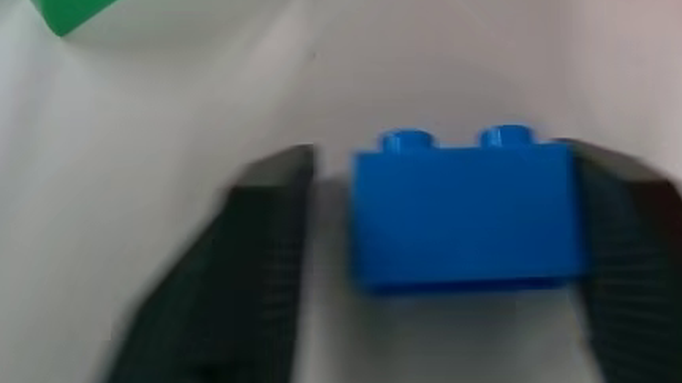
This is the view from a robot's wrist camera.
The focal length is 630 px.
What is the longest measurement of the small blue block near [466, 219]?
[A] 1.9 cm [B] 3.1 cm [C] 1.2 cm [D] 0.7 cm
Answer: B
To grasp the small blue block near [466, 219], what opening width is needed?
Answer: 2.0 cm
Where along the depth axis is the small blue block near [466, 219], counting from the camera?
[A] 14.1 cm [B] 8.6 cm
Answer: B
